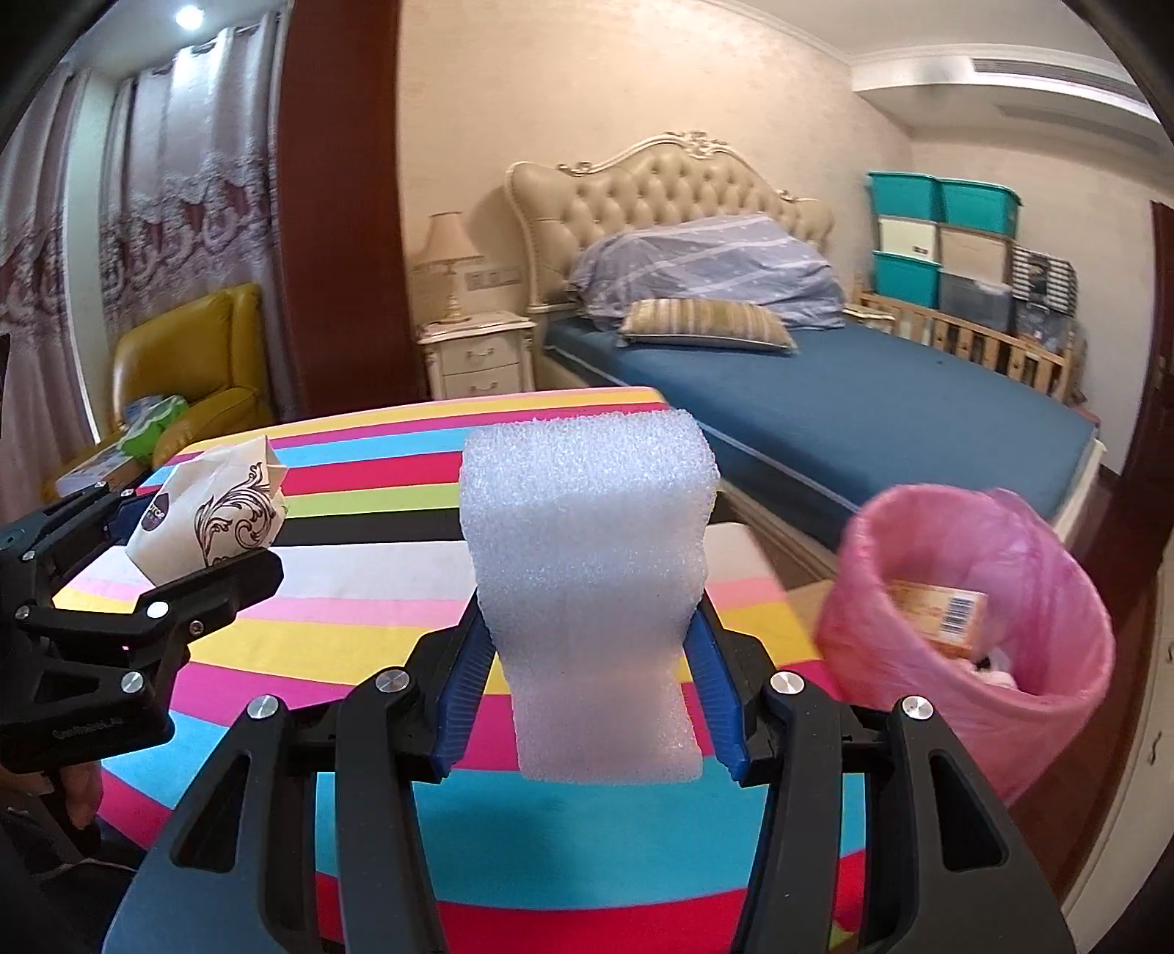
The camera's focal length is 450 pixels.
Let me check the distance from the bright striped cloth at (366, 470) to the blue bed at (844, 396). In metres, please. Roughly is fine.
0.98 metres
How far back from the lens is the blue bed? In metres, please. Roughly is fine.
0.93 metres
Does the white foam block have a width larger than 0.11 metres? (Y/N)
N
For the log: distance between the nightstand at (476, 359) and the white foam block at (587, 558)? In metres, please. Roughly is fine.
1.72 metres
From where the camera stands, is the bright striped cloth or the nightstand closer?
the bright striped cloth
